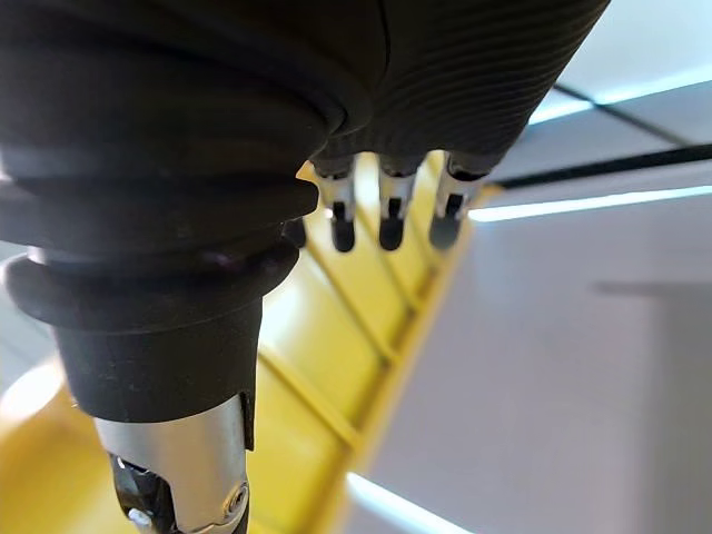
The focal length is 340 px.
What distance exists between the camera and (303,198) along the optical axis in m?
0.068

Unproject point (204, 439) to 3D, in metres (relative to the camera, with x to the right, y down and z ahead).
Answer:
(-0.030, 0.033, 0.070)

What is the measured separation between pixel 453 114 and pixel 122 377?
90 mm

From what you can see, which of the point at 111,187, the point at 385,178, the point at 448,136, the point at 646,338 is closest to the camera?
the point at 111,187

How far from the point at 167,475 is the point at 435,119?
0.100 m

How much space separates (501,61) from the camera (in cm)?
6.5

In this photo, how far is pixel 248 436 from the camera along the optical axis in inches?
3.19

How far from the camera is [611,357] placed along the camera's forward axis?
85.3cm

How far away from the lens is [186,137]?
0.160ft

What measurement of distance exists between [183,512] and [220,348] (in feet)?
0.133

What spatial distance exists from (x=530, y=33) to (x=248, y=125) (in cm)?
5.4

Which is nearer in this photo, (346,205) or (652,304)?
(346,205)

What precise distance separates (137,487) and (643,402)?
1.012m

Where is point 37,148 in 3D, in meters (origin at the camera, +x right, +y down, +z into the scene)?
(-0.043, -0.019, 0.045)

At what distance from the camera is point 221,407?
7.0 cm

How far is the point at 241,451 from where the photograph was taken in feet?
0.263

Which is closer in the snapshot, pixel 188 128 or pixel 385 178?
pixel 188 128

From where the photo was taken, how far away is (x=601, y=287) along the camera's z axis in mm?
1012

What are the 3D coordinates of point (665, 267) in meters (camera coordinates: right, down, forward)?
(0.919, -0.044, 0.965)

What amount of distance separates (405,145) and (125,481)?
0.343ft

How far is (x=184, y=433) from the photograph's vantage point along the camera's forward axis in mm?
68

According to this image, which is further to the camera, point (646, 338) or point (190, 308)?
point (646, 338)

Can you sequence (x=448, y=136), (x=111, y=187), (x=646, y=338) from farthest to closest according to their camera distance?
(x=646, y=338), (x=448, y=136), (x=111, y=187)
